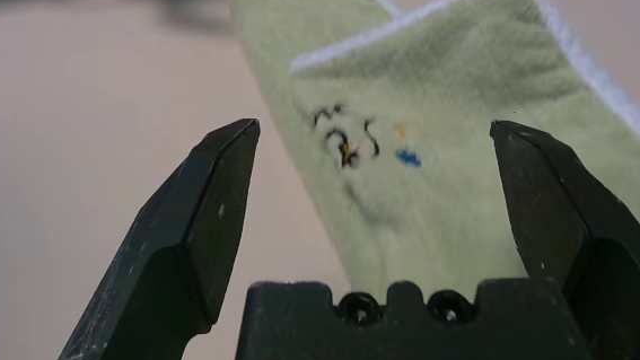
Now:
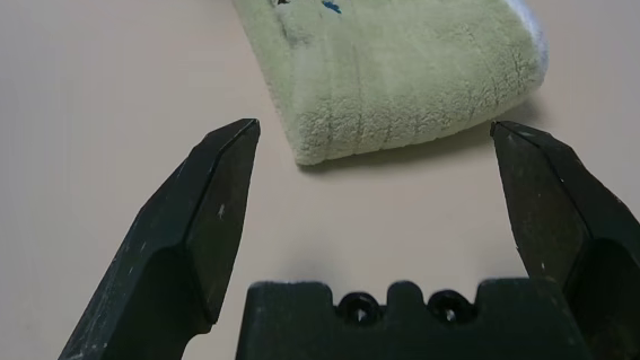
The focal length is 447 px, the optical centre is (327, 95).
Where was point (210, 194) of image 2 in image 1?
on the gripper
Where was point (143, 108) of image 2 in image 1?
hidden
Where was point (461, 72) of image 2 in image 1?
hidden
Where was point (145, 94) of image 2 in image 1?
hidden
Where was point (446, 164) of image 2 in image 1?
hidden
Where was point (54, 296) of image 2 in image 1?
out of view
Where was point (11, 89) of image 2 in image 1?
[22, 280]
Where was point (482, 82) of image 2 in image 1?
hidden
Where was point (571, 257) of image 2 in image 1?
on the gripper
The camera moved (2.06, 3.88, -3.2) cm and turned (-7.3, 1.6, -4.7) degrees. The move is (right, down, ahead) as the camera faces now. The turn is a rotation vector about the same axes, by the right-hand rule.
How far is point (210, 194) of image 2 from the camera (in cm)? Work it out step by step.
In image 1: it moves with the camera, so can't triangulate
Depth ≈ 8.6 cm
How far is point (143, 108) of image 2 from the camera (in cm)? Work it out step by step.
In image 1: hidden, so can't triangulate
Depth ≈ 19.2 cm
